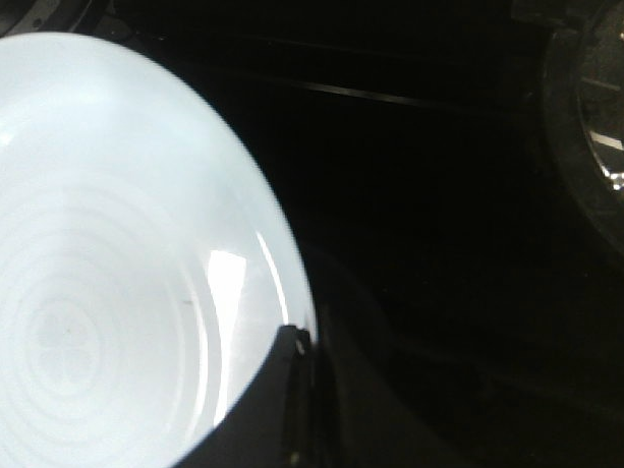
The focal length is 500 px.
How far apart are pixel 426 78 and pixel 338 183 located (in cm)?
6.2

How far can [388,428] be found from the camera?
7.3 centimetres

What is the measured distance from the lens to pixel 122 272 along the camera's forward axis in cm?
15.4

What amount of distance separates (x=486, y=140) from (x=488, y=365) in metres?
0.09

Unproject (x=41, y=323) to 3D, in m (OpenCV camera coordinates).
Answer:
(-0.086, 0.028, 0.160)

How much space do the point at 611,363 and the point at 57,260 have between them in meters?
0.19

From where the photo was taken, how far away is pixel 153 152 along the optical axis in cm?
15.0

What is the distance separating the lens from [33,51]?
14.6cm

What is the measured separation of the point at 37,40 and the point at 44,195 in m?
0.05

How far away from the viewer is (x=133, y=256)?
0.15m

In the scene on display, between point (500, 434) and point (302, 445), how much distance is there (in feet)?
0.45

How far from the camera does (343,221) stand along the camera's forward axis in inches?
8.53

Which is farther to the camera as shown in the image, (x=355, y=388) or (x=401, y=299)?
(x=401, y=299)

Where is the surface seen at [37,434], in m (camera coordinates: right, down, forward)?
(-0.084, 0.062, 0.155)

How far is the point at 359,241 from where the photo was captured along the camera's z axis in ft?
0.70

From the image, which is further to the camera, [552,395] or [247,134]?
[247,134]

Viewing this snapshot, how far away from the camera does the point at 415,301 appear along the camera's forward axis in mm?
202

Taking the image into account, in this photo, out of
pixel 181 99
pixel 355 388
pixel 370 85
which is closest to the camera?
pixel 355 388

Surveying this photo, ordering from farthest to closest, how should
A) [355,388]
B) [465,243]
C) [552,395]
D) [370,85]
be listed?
[370,85] → [465,243] → [552,395] → [355,388]

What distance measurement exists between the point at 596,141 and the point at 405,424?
0.548ft

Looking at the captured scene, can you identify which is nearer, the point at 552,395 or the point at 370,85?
the point at 552,395

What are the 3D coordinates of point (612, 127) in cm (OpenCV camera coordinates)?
(11.5, -4.1, 19.6)

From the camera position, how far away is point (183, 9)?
0.893 ft
